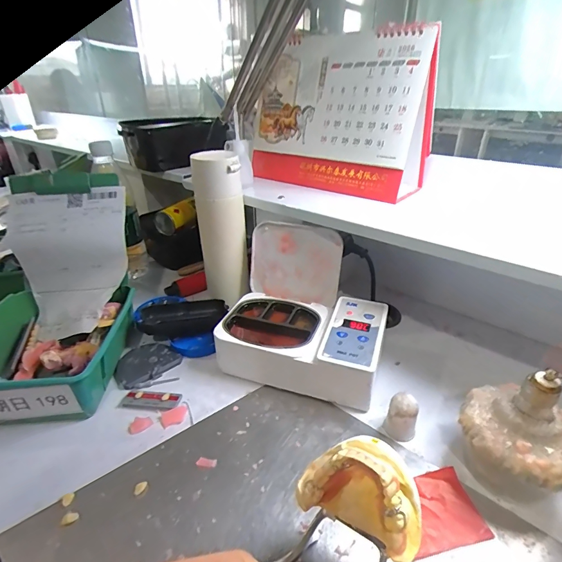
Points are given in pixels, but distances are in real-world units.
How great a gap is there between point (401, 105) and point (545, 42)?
0.587 feet

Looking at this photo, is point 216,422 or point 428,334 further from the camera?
point 428,334

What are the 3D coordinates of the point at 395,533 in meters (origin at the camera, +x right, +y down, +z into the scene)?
(0.066, 0.146, 0.208)

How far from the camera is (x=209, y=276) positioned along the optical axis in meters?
0.55

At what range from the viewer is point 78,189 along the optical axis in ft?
1.50

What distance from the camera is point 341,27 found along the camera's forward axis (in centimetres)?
47.7

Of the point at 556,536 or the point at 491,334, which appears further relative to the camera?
the point at 491,334

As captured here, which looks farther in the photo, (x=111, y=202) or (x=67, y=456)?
(x=111, y=202)

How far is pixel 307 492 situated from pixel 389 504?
0.175 ft

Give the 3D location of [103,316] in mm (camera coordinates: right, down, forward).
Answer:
(-216, 43, 438)

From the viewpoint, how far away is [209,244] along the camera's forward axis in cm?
52.4

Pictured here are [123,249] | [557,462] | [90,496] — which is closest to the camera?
[557,462]

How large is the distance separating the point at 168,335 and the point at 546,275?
0.43 m

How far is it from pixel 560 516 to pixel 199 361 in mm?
379

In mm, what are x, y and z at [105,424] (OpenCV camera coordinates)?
(-180, 147, 369)

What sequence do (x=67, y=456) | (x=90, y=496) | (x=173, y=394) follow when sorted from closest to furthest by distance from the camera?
1. (x=90, y=496)
2. (x=67, y=456)
3. (x=173, y=394)

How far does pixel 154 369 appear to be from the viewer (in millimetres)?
433

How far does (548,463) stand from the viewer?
264 millimetres

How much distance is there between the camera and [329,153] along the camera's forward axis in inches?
19.78

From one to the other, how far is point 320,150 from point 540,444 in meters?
0.41

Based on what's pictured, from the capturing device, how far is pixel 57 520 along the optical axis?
28.7 cm

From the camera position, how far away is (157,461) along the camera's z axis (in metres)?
0.33

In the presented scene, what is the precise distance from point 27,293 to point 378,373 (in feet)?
1.50
